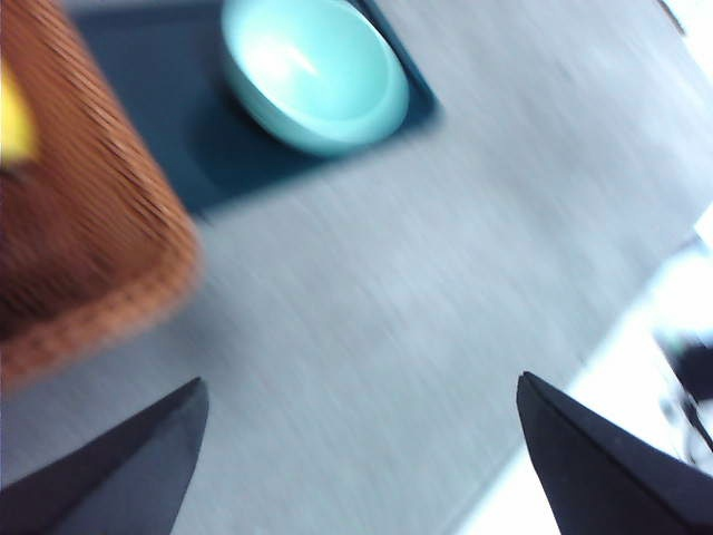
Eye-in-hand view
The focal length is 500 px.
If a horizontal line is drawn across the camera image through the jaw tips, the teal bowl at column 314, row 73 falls above it.
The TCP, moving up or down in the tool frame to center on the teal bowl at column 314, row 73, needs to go 8 centimeters up.
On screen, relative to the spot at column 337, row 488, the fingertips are higher.
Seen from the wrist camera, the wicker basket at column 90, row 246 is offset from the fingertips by 15 centimeters to the left.
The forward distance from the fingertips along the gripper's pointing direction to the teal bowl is 32 centimeters.
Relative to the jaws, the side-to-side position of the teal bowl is 4 centimeters to the left.
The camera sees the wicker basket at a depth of 27 centimeters.
